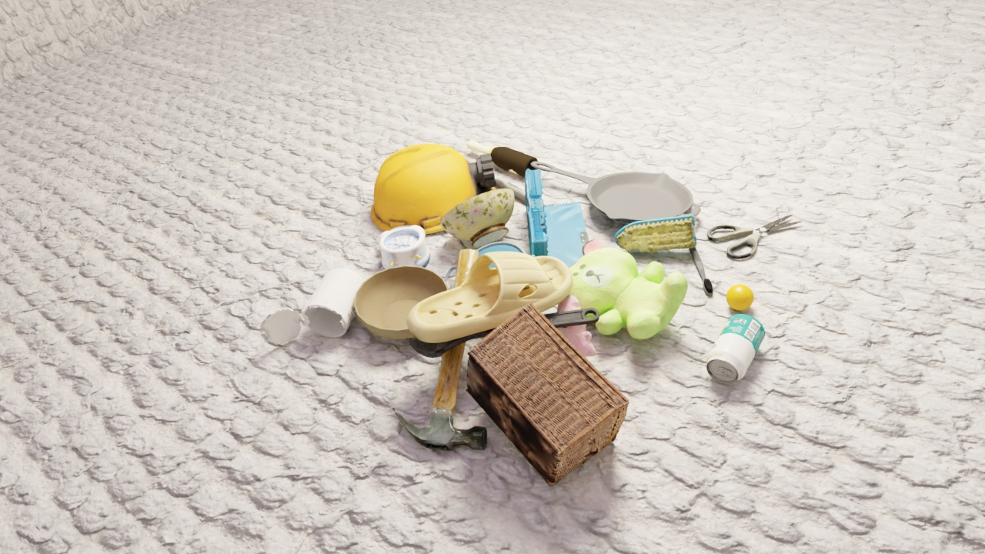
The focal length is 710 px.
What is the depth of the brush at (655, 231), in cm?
121.5
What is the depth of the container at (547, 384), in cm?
90.2
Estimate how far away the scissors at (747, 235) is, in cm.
121.3
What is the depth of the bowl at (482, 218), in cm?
126.5
